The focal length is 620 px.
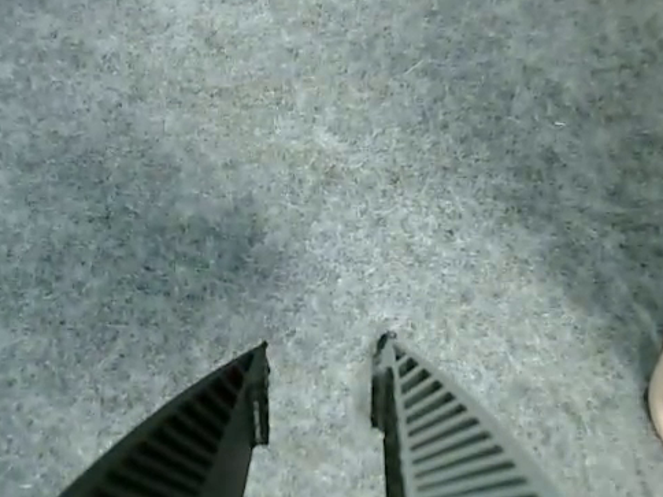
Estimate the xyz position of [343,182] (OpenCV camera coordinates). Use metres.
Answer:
(0.003, -0.019, 0.176)

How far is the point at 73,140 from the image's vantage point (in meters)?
0.177

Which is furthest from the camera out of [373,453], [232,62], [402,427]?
[232,62]

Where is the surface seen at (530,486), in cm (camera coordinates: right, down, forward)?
(2.8, 3.3, 8.7)

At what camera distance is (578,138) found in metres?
0.178

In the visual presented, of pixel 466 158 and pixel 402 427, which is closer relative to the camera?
pixel 402 427

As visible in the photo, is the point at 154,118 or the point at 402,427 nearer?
the point at 402,427

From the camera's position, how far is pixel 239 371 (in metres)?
0.123

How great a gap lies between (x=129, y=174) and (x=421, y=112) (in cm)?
8.5

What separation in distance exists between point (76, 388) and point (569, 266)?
0.138m

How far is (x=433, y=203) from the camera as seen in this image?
0.175 m

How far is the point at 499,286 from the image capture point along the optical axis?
0.170m

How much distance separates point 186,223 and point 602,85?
0.124 m

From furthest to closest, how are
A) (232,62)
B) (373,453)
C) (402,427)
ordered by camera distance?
(232,62) → (373,453) → (402,427)

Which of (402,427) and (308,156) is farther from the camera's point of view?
(308,156)

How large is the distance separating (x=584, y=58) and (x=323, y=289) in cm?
9.9

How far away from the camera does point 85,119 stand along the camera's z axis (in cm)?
17.9

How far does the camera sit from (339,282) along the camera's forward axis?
0.170 m

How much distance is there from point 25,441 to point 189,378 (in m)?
0.047

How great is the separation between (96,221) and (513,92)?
0.124 m

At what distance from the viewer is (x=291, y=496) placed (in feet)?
0.521

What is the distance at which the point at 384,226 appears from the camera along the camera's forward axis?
0.568ft

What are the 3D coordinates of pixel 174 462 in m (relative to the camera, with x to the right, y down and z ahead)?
(-0.024, 0.033, 0.095)
